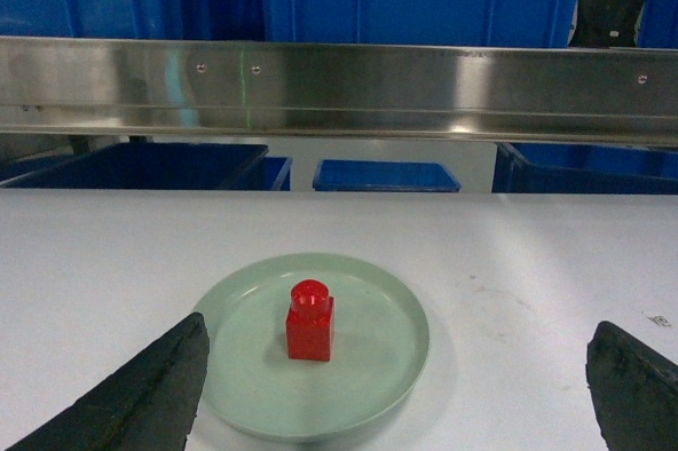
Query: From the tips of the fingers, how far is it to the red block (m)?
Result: about 0.221 m
